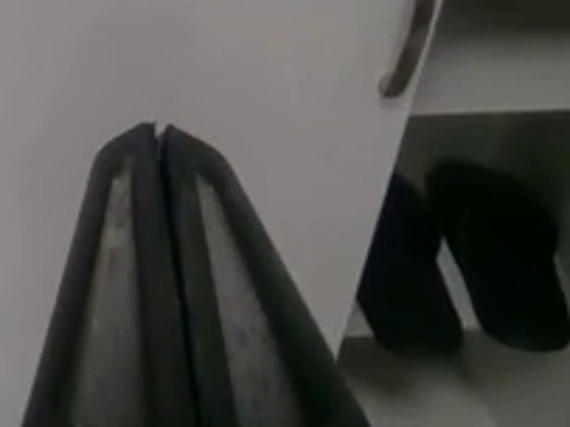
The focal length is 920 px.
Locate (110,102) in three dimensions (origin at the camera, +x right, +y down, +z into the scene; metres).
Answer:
(-0.091, -0.058, 0.472)

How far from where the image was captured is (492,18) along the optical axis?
74.9 cm

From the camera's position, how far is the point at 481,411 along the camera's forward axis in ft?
3.40

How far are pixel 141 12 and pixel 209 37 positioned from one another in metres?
0.04

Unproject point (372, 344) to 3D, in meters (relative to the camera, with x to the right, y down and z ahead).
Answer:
(0.090, 0.144, 1.068)

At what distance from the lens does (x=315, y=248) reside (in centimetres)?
59.4

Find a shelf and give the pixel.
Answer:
[568,71]

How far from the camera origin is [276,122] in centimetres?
51.5

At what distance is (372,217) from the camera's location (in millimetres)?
584

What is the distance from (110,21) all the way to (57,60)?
3.3 cm

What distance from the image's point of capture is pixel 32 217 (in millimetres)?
503

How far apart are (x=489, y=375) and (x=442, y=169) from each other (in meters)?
0.23

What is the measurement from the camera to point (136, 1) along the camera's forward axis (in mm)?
439

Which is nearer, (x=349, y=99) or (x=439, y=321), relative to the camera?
(x=349, y=99)

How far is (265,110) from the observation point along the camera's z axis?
0.51 metres

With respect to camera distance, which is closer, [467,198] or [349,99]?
[349,99]

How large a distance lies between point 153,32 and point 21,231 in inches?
5.59
